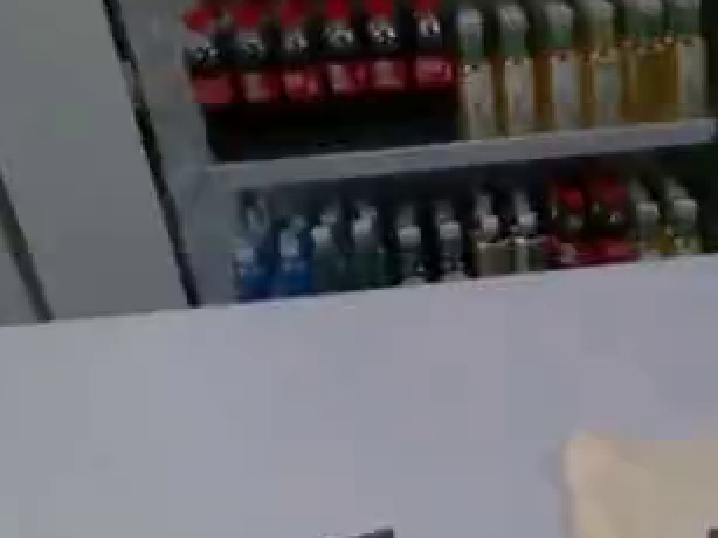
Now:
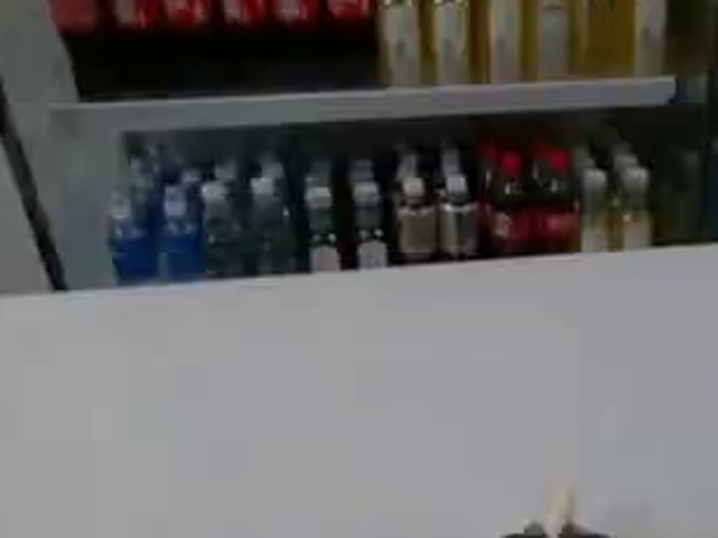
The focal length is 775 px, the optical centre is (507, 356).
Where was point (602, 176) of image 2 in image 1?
[654, 207]
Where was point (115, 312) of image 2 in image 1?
[311, 311]
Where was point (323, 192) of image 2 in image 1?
[413, 231]
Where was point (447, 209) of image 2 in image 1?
[520, 241]
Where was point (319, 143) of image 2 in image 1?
[406, 191]
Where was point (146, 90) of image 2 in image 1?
[268, 152]
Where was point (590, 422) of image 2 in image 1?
[641, 366]
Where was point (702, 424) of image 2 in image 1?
[717, 365]
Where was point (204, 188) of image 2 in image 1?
[313, 231]
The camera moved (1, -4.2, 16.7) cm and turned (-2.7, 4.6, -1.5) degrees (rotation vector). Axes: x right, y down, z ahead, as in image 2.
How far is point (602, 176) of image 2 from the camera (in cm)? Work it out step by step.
In image 1: (654, 207)
Lens distortion: small
Corrected for the turn = (654, 207) rotated by (2.7, -4.6, 1.5) degrees = (596, 174)
Parallax in x = 596 − 602 = -6 px, too small to triangulate
Depth by eye ≈ 124.3 cm
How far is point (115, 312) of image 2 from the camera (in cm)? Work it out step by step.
In image 1: (311, 311)
Lens distortion: small
Corrected for the turn = (311, 311) rotated by (2.7, -4.6, 1.5) degrees = (244, 267)
Parallax in x = 244 − 115 = 129 px
Pixels from centre = 244 − 507 = -263 px
Depth = (focal length × move right − pixels from centre × move ahead) ÷ parallax = (775 × 1 − (-263) × 16.7) ÷ 129 = (775 − (-4392.1)) ÷ 129 = 5167.1 ÷ 129 = 40.1 cm
